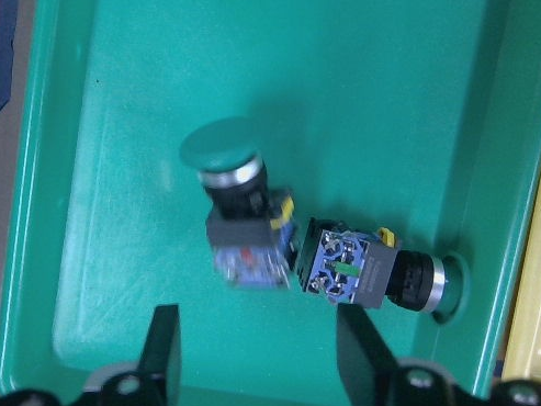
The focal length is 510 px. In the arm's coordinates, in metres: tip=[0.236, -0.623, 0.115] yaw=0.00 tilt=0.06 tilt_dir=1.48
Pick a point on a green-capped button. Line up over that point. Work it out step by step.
Green-capped button: at (223, 144)
Where the gripper would land: (245, 270)
Offset right in the image: about -0.009 m
Offset up in the image: about 0.057 m
Image right, in the arm's axes = (cos(yaw), sin(yaw)) = (cos(0.00), sin(0.00)) = (1.000, 0.000)
Image up, in the arm's axes = (-sin(yaw), cos(yaw)) = (0.000, 1.000)
Move = offset right * image right + offset up * image up = -0.009 * (1.000, 0.000) + 0.057 * (0.000, 1.000) = (-0.009, 0.057) m
New position = tip + move = (0.236, -0.623) + (-0.009, 0.057) = (0.227, -0.566) m
Length of the move = sqrt((-0.009)^2 + 0.057^2) = 0.058 m
Lined up before the move (within 0.02 m)? 0.058 >= 0.02, so no
